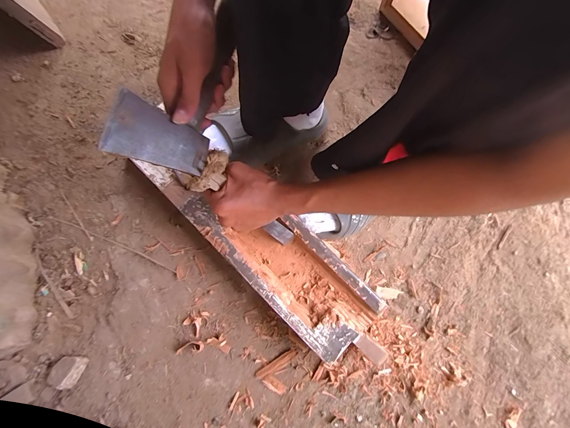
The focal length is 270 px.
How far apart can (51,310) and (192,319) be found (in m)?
0.263

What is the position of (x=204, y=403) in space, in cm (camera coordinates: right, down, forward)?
(-13.4, 31.5, 44.3)

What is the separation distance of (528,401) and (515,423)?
42mm

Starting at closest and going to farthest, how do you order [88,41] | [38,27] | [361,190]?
[361,190], [38,27], [88,41]

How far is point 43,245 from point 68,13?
52.8 cm

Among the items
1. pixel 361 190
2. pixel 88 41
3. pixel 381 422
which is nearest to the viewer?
pixel 361 190

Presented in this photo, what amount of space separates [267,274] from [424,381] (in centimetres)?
32.1

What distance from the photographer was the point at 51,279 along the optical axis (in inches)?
19.74

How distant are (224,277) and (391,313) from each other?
310 millimetres

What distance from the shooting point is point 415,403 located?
44.3 centimetres

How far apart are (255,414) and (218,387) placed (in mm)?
75

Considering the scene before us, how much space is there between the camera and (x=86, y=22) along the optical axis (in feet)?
1.995

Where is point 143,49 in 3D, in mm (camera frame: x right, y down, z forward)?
(-318, -369, 597)

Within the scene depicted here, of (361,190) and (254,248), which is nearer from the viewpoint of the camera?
(361,190)

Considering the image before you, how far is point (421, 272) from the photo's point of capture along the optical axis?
498 millimetres

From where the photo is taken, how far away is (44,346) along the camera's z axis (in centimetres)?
46.9

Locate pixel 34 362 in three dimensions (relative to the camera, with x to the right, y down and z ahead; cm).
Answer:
(-43.4, 25.7, 46.1)

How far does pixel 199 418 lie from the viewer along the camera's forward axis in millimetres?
437

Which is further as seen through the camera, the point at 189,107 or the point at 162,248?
the point at 162,248

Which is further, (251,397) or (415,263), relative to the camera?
(415,263)

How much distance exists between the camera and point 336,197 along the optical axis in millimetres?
318

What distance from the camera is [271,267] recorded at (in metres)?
0.462

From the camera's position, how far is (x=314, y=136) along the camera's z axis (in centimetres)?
54.7
